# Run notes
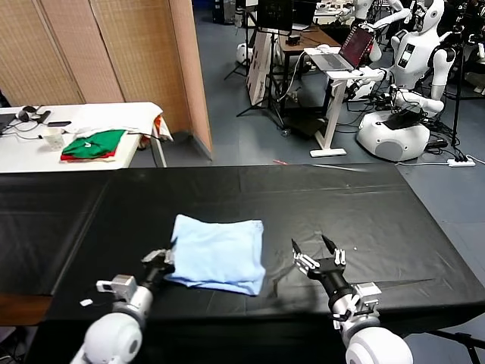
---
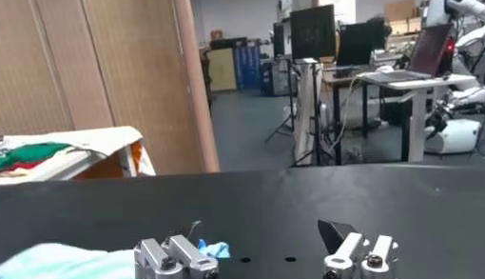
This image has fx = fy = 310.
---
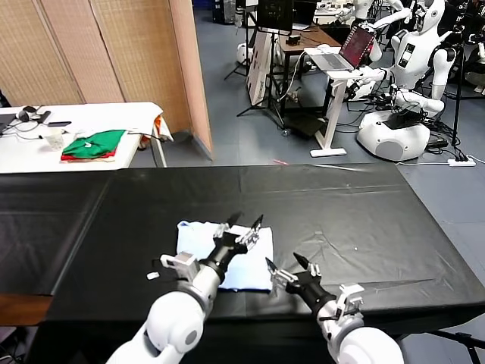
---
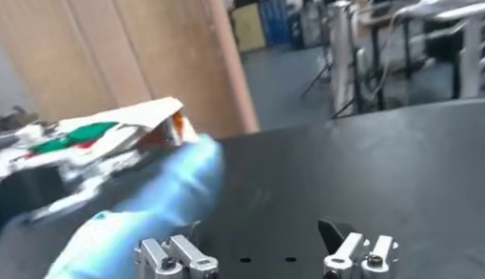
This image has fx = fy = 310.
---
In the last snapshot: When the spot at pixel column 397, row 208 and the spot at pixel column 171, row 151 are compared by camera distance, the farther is the spot at pixel column 171, row 151.
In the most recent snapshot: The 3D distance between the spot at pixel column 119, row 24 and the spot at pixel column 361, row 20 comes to 159 cm.
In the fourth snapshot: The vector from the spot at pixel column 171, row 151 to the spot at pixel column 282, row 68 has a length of 466 cm.
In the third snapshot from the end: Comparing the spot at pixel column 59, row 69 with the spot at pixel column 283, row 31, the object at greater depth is the spot at pixel column 283, row 31.
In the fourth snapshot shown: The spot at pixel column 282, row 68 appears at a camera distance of 518 cm.
